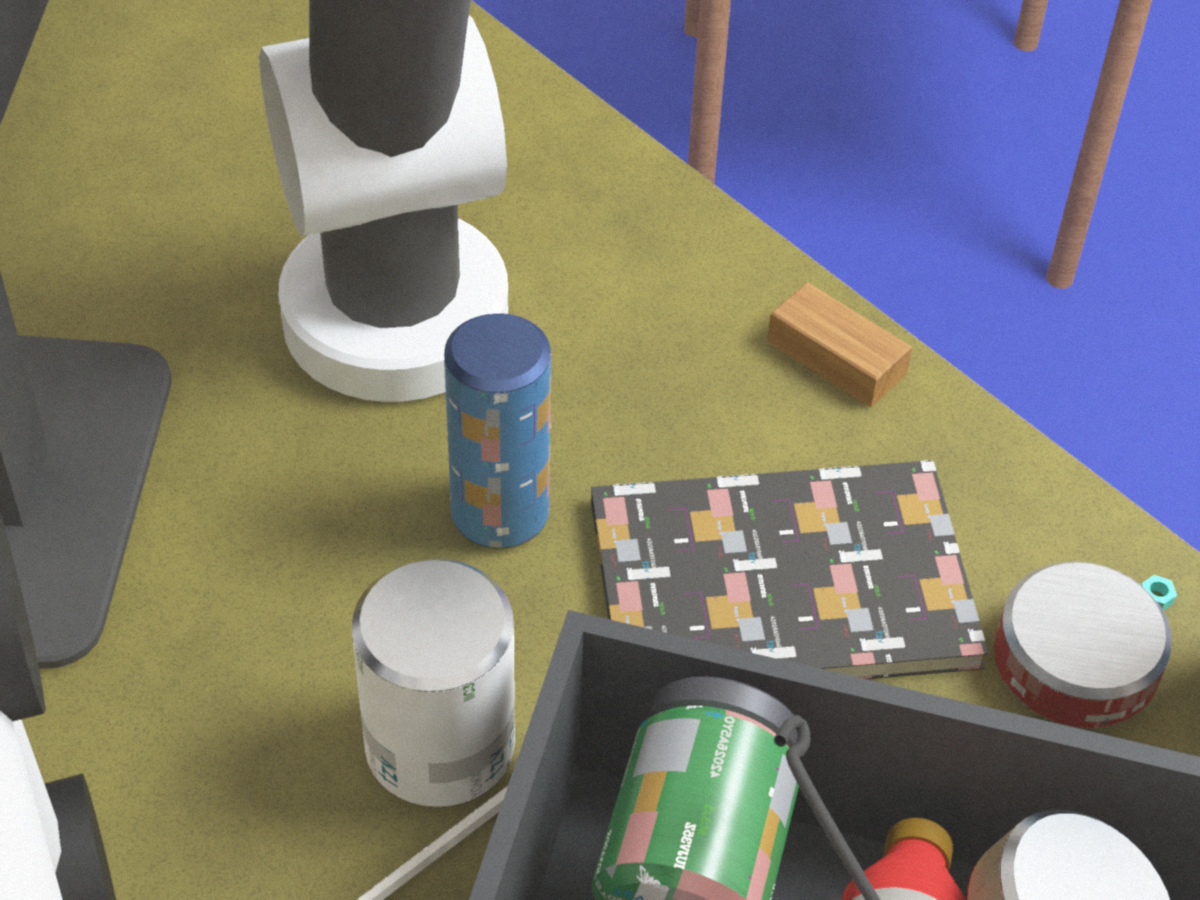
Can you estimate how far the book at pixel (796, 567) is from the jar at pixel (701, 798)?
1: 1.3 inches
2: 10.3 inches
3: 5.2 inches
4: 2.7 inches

2

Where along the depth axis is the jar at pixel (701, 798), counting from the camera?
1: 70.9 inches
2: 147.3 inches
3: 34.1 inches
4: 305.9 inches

3

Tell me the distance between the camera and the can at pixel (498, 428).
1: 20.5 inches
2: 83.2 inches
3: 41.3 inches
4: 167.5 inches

3

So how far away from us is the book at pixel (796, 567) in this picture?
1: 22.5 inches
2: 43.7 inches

2

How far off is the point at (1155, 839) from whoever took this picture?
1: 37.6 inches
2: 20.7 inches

1

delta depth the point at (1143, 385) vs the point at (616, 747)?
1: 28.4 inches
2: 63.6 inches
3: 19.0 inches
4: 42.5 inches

4

